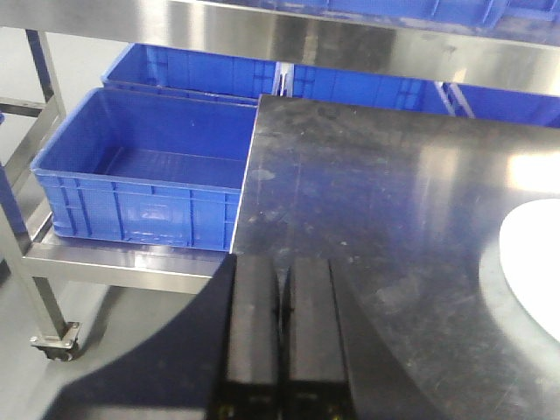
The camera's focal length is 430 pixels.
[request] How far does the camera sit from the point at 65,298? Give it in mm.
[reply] 1259 millimetres, roughly.
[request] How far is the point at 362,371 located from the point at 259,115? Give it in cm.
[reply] I get 46.6 centimetres.
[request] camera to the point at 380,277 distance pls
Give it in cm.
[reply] 34.4 centimetres.
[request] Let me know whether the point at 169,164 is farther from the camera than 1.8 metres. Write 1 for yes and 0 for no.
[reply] 0
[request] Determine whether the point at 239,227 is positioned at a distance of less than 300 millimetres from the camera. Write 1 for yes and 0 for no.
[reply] 0
